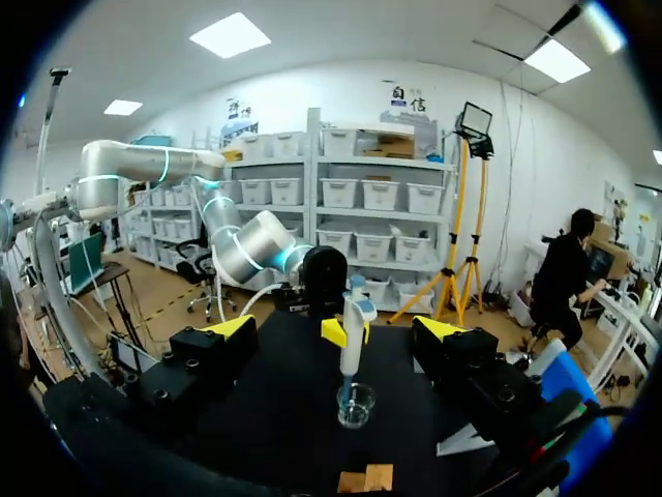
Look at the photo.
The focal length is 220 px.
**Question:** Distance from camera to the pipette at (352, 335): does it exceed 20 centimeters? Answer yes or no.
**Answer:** yes

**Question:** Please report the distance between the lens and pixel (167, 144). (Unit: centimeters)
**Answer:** 240.1 centimeters

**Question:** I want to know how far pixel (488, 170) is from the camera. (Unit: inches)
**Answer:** 70.5 inches

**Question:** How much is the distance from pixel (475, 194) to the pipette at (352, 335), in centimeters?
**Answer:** 222.5 centimeters

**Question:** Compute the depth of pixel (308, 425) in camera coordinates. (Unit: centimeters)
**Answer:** 30.0 centimeters

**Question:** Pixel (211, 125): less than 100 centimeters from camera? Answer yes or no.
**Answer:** no

